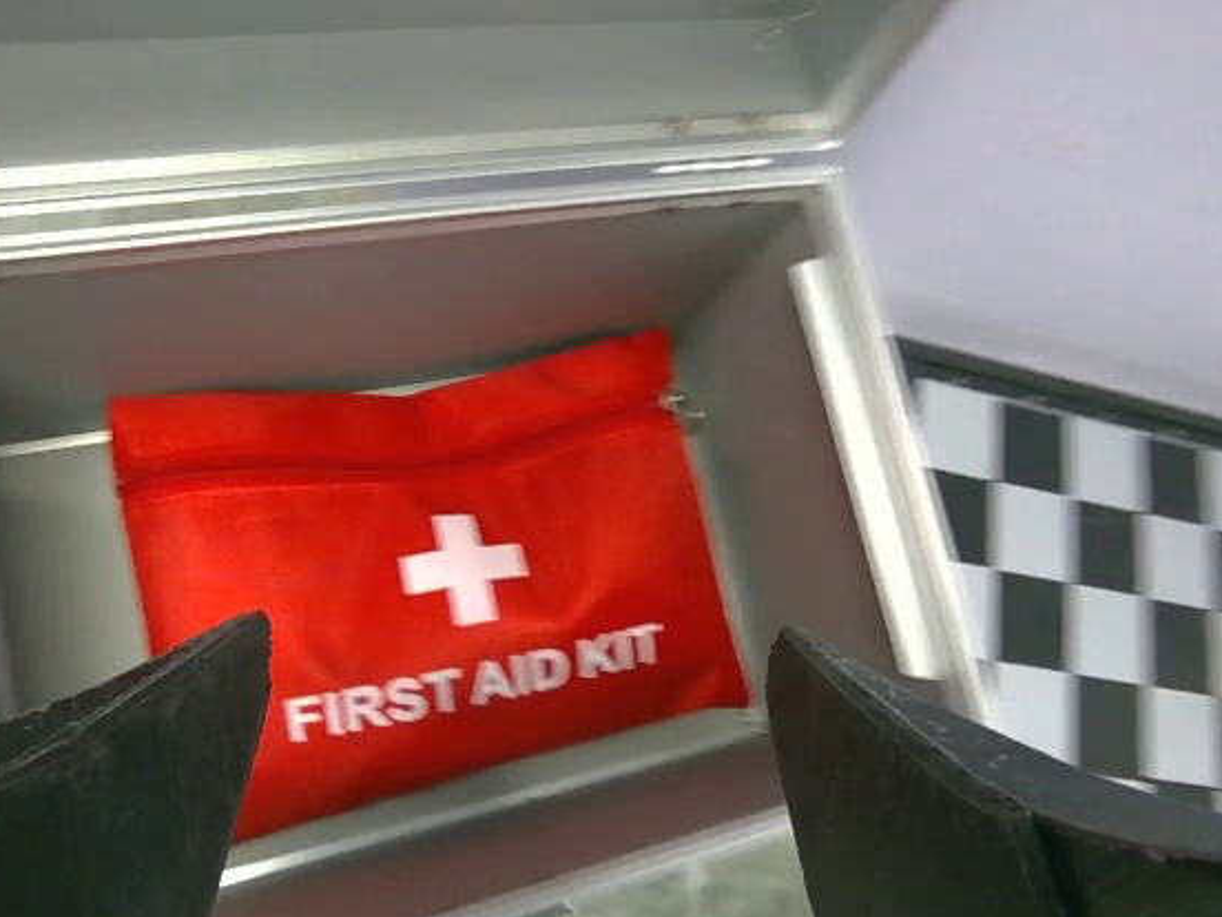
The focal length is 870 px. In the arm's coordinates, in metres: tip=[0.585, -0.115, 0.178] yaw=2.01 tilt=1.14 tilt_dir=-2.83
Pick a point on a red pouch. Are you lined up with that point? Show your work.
Red pouch: at (474, 559)
Where the gripper would land if lowered straight down: (433, 685)
Offset right in the image: about 0.012 m
Offset up in the image: about 0.039 m
Image right, in the arm's axes = (cos(yaw), sin(yaw)) = (cos(2.01), sin(2.01)) = (-0.425, 0.905)
Image up, in the arm's axes = (-sin(yaw), cos(yaw)) = (-0.905, -0.425)
Move = offset right * image right + offset up * image up = 0.012 * (-0.425, 0.905) + 0.039 * (-0.905, -0.425) = (-0.040, -0.006) m
Goal = tip + move = (0.585, -0.115) + (-0.040, -0.006) = (0.545, -0.121) m
Distance to move = sqrt((-0.040)^2 + (-0.006)^2) = 0.040 m
Lined up (within 0.02 m)? 0.040 >= 0.02, so no
